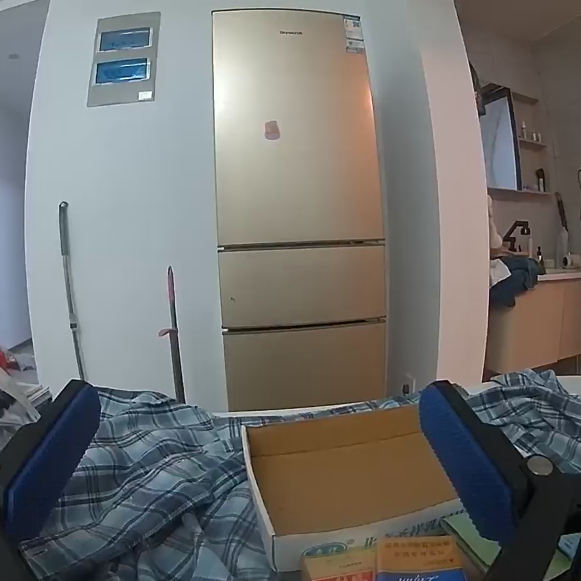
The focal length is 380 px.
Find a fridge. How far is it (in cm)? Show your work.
Position in the image: (297, 158)
Edge pixels: (217, 211), (381, 205)
Span in pixels = √((381 - 217)² + (211 - 205)²) = 164 px
Actual span ≈ 51.2 cm
Depth = focal length · actual span / span in pixels = 380 · 51.2 / 164 = 118.6 cm
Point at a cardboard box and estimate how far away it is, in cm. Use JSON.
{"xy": [335, 484], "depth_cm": 32.2}
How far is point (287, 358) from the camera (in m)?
1.15
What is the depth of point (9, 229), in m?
3.08
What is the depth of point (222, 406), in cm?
166.6
